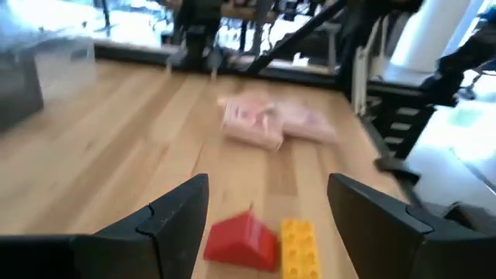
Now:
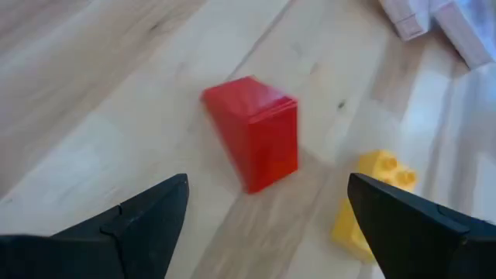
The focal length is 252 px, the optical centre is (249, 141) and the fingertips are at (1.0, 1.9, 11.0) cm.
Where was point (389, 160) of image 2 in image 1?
[302, 225]
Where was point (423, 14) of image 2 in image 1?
[274, 134]
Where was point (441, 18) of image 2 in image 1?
[287, 130]
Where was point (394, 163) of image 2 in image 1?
[306, 226]
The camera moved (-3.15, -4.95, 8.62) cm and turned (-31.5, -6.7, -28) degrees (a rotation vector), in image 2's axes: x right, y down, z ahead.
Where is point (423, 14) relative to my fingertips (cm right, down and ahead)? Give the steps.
Match in image 1: (274, 134)
Lens distortion: small
With the camera's turn undone = (274, 134) rotated by (31.5, 6.7, 28) degrees = (349, 7)
Disparity in x = 349 - 423 = -74 px
Pixels from centre = 349 - 249 = 100 px
Depth = (focal length * move right - pixels from centre * move ahead) / disparity = (252 * (-3.15) - 100 * 8.62) / (-74) = (-793.8 - 862) / (-74) = -1655.8 / (-74) = 22.4 cm
Right of the camera ~ 15.7 cm
Down from the camera ~ -11.5 cm
Offset = (right, down, depth) - fingertips = (15.7, -11.5, 22.4) - (1.0, 1.9, 11.0) = (14.7, -13.4, 11.4) cm
Between the fingers? no
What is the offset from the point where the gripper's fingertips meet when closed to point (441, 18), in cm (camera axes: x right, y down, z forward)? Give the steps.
Match in image 1: (287, 130)
Lens distortion: small
With the camera's turn undone = (287, 130) rotated by (31.5, 6.7, 28) degrees = (366, 9)
Disparity in x = 366 - 441 = -75 px
Pixels from centre = 366 - 249 = 117 px
Depth = (focal length * move right - pixels from centre * move ahead) / disparity = (252 * (-3.15) - 117 * 8.62) / (-75) = (-793.8 - 1008.54) / (-75) = -1802.34 / (-75) = 24.0 cm
Right of the camera ~ 18.5 cm
Down from the camera ~ -12.0 cm
Offset = (right, down, depth) - fingertips = (18.5, -12.0, 24.0) - (1.0, 1.9, 11.0) = (17.5, -13.9, 13.0) cm
Between the fingers? no
